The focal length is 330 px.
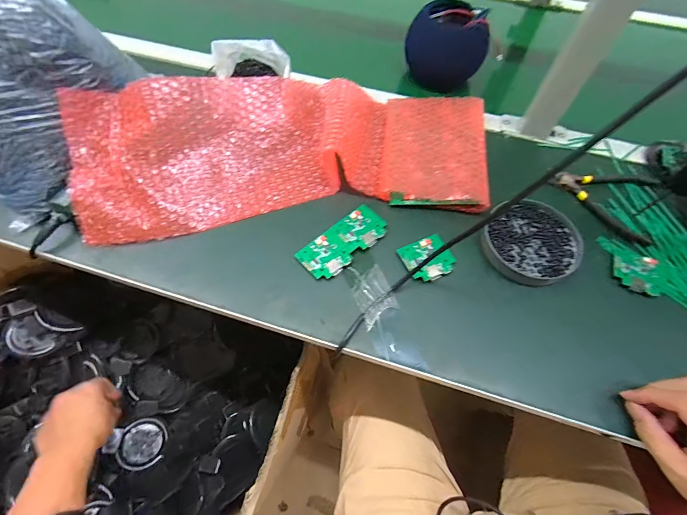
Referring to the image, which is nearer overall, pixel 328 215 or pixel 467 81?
pixel 328 215

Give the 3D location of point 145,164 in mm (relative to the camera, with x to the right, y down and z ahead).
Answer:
(-247, -117, 418)

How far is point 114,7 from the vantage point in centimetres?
108.8

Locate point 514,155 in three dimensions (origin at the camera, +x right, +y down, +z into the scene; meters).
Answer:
(0.275, -0.164, 0.536)

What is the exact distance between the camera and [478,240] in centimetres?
41.9

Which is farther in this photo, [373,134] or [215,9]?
[215,9]

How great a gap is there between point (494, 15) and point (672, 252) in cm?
75.8

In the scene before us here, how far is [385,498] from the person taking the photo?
17.62 inches

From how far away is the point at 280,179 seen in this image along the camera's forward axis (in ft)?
1.541

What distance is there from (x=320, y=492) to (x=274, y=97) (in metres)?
0.970

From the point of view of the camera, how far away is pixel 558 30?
2.545 ft

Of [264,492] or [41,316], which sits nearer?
[41,316]

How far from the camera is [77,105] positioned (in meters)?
0.402

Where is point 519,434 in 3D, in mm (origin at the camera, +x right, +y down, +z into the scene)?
(286, 288, 543)

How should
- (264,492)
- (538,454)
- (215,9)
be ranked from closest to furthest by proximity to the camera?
(538,454)
(264,492)
(215,9)

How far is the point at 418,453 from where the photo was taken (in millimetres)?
480

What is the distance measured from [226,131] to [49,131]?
20.0 centimetres

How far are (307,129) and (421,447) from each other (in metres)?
0.504

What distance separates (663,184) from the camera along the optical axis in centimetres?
47.5

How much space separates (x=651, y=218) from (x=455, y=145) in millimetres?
274

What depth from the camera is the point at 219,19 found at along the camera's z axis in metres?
1.130

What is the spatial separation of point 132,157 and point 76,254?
0.139 m

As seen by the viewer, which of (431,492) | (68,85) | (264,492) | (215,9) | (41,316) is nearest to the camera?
(68,85)
